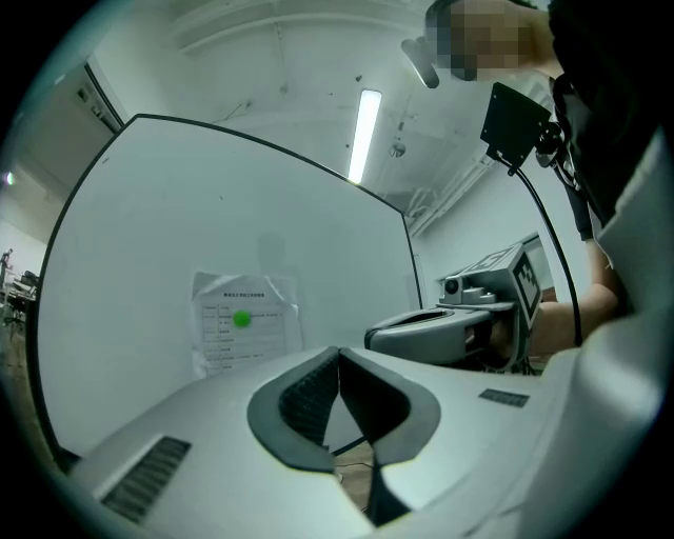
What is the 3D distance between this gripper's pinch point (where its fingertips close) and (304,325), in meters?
0.246

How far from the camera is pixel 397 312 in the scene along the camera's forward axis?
0.534 m

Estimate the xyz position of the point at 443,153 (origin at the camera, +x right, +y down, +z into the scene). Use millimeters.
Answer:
(1783, -1919, 1992)

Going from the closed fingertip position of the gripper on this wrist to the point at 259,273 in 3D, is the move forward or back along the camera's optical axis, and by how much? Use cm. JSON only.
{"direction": "forward", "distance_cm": 19.9}

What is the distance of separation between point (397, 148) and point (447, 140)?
125.0 cm

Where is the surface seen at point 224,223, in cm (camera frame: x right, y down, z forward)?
(-23.6, -9.5, 29.0)

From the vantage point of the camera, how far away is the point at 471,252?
2.255 metres

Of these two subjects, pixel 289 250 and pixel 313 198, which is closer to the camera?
pixel 289 250

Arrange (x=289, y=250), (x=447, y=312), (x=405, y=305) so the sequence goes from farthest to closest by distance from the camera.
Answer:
(x=405, y=305) → (x=289, y=250) → (x=447, y=312)

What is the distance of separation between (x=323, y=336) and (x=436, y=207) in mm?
3085

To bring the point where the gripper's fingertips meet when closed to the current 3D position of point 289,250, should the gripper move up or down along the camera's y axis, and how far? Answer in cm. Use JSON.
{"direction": "up", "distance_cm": 9.7}

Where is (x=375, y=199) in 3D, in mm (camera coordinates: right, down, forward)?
(176, -311, 670)

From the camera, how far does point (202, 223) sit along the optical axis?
26.1 cm

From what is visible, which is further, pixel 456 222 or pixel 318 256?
pixel 456 222

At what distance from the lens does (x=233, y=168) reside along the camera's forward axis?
0.326 metres

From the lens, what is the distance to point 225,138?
326 millimetres

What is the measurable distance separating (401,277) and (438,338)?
55.2cm

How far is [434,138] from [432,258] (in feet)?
7.821

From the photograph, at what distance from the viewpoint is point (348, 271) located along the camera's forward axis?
0.452 metres

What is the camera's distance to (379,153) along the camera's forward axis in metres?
2.164

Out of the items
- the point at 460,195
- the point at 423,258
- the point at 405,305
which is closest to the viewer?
the point at 405,305

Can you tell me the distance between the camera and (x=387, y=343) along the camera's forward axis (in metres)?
0.104

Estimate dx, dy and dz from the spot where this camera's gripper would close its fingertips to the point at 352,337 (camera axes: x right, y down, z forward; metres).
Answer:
(0.034, 0.127, 0.284)

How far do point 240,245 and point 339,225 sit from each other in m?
0.293

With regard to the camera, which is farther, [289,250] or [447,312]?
[289,250]

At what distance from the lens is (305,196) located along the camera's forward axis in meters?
0.440

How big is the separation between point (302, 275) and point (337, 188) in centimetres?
35.4
